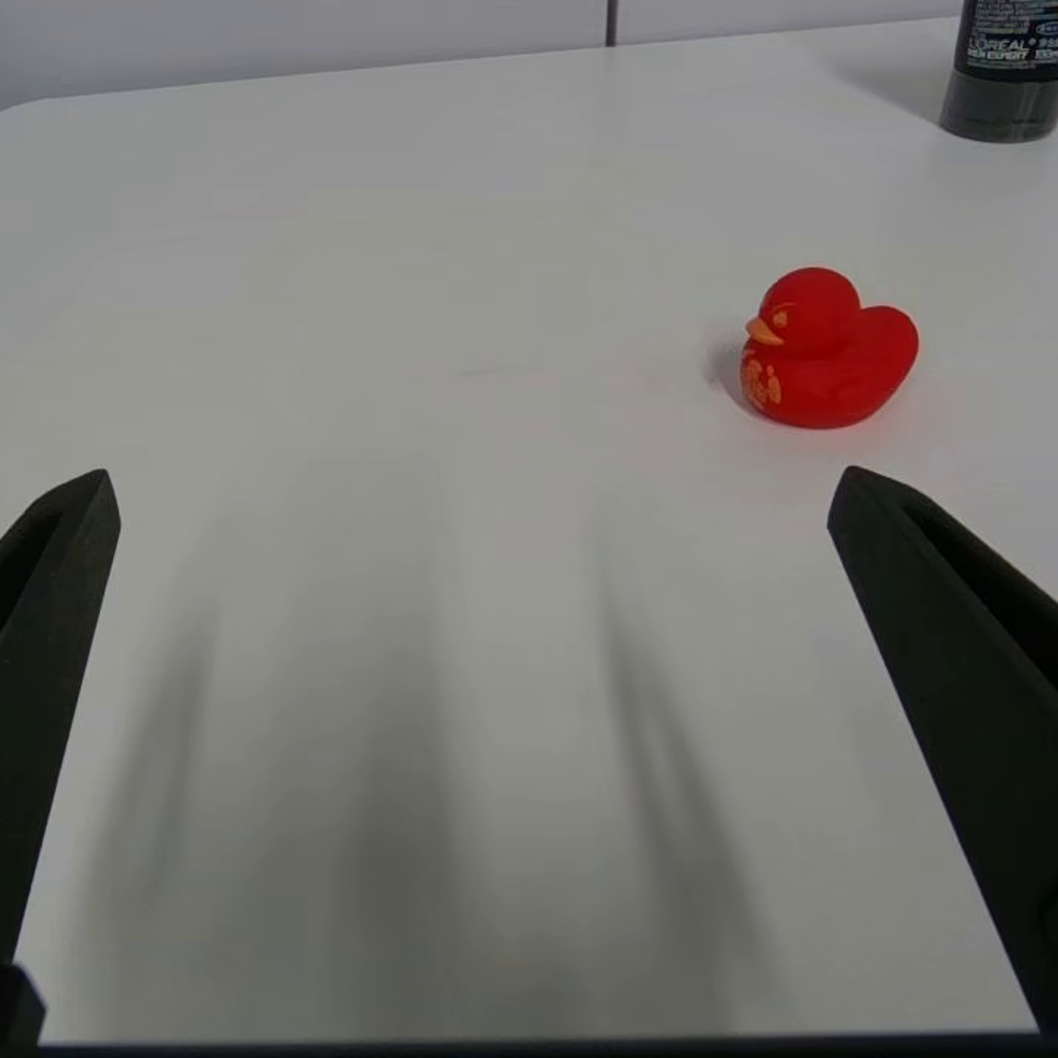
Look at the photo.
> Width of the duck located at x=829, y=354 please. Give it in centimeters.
Close to 4.5 centimeters.
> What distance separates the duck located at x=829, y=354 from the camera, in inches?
10.6 inches, roughly.
